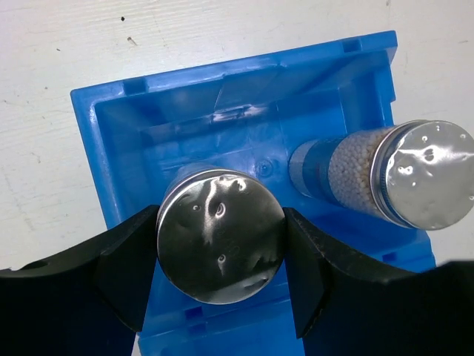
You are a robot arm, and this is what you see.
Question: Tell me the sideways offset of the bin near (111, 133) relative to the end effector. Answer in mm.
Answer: Should be 71 millimetres to the left.

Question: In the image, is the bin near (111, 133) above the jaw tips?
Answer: Yes.

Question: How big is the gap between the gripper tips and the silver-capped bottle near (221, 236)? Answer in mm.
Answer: The silver-capped bottle near (221, 236) is 30 millimetres away.

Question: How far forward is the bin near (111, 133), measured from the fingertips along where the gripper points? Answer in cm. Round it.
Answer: I'd say 6 centimetres.

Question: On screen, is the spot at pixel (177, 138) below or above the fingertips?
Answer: The spot at pixel (177, 138) appears above the fingertips in the 2D image.

